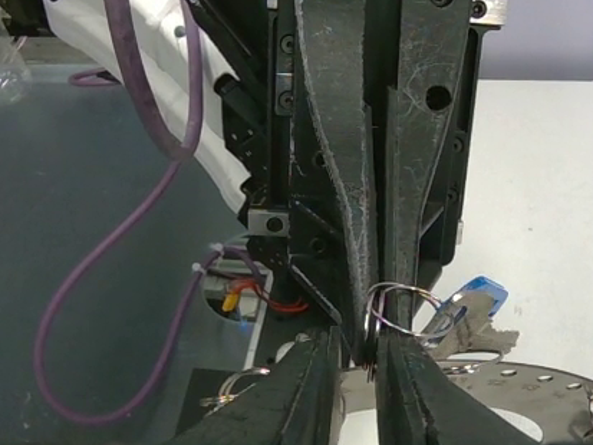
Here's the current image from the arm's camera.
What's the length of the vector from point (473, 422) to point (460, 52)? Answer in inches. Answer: ~5.2 inches
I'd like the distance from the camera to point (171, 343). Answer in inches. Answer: ~22.1 inches
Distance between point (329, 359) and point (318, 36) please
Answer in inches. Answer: ~4.1 inches
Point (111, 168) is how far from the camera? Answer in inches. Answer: ~28.1 inches
